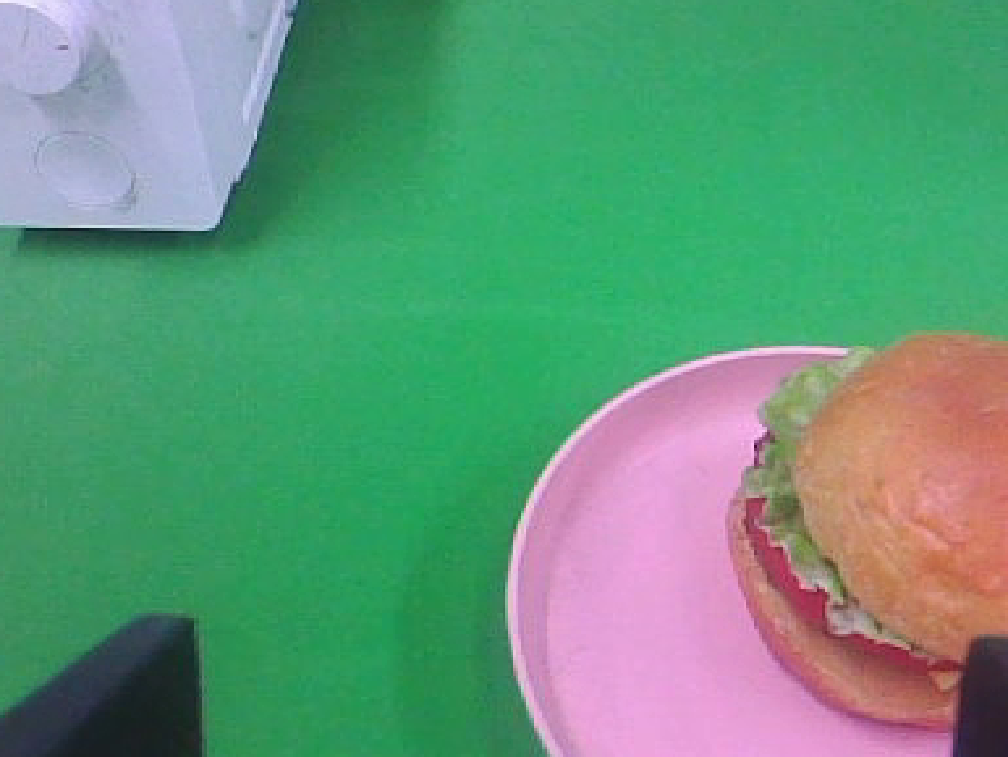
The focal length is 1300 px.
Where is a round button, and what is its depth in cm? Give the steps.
Position in the image: (82, 163)
Edges: (37, 170), (132, 170)
Span in pixels = 132 - 37 = 95 px
Actual span ≈ 3.5 cm
Depth = focal length * actual span / span in pixels = 1300 * 3.5 / 95 = 47.9 cm
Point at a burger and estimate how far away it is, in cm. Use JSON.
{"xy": [943, 491], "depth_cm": 33.1}
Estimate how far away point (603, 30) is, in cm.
65.2
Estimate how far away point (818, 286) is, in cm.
52.1
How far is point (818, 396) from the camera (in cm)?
38.7
